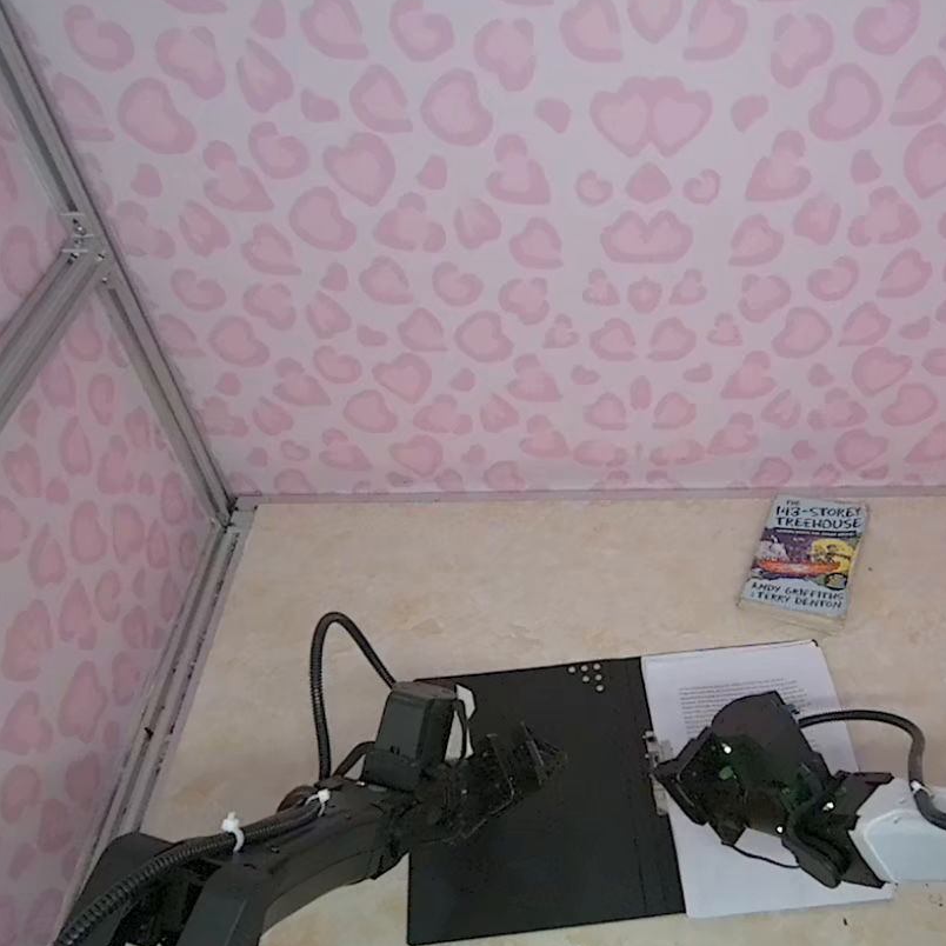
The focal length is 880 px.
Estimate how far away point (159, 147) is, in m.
0.90
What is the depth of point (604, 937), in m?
0.85
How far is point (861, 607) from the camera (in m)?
1.11
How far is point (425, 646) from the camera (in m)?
1.08
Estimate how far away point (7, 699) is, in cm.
85.1
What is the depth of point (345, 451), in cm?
121.1
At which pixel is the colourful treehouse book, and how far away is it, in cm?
(805, 568), 112.1 cm
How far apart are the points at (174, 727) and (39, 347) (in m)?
0.45
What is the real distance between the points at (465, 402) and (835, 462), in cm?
52.2
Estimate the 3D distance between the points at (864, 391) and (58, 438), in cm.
94.7
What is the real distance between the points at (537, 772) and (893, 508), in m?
0.67
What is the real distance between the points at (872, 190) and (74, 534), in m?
0.94
